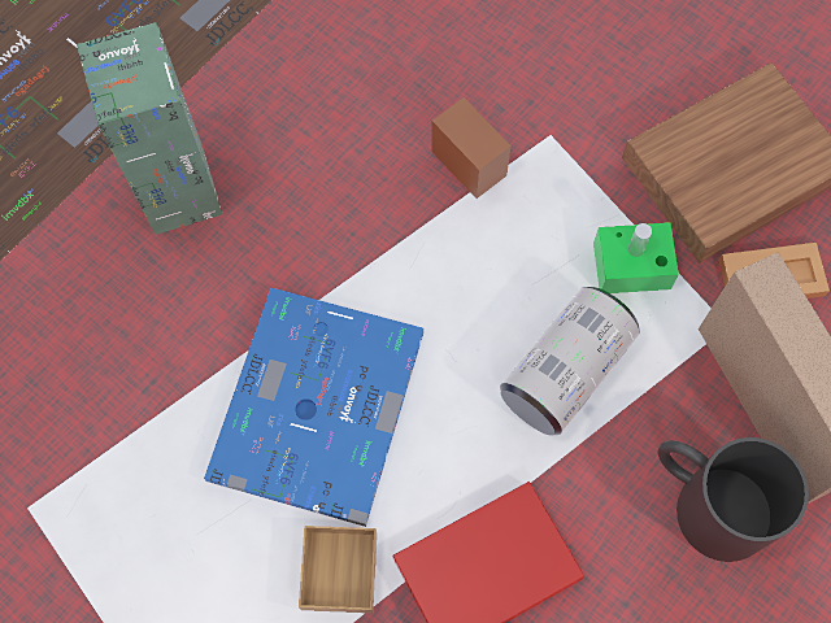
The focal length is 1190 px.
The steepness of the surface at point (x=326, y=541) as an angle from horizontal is 0°.
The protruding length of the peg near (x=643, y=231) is 0.040 m.
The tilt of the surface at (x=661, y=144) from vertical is 90°.
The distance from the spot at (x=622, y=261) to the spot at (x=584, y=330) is 0.091 m.
